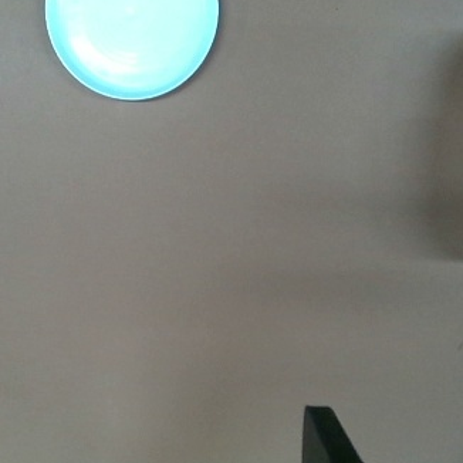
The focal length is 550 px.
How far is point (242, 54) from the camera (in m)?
0.608
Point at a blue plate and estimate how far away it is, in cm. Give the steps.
Pixel: (131, 3)
Edges: (46, 9), (218, 9)
Size in the image = 218 − 46 = 172 px
True size ≈ 18.4 cm
Depth = focal length × true size ÷ size in the image = 550 × 18.4 ÷ 172 = 58.8 cm
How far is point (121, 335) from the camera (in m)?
0.681
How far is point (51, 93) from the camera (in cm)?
62.3
